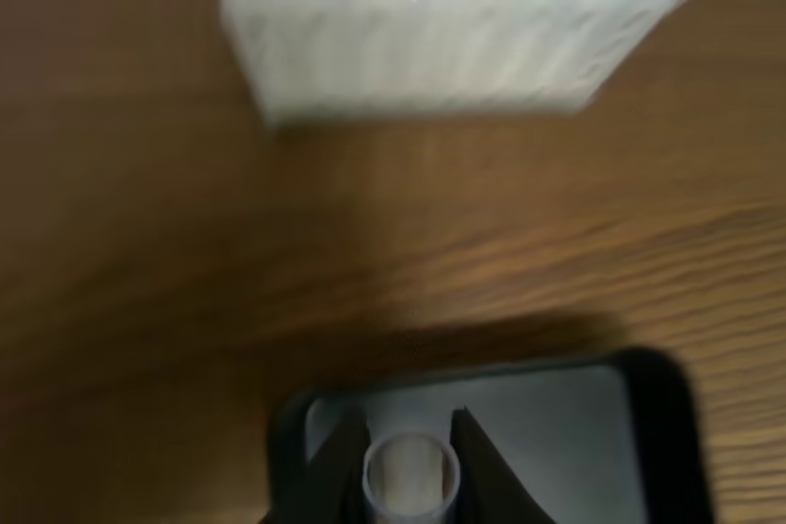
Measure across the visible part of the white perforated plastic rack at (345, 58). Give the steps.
Physical span ≈ 18.5 cm
Opposite edges: (240, 61), (620, 61)
Span in pixels = 620 - 240 = 380 px
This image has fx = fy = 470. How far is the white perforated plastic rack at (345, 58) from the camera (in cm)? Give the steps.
Depth = focal length × physical span / span in pixels = 470 × 18.5 / 380 = 22.9 cm
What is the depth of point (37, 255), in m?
0.235
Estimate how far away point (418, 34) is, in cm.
20.8
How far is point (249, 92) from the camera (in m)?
0.264
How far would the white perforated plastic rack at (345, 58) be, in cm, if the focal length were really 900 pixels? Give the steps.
Depth = focal length × physical span / span in pixels = 900 × 18.5 / 380 = 43.8 cm
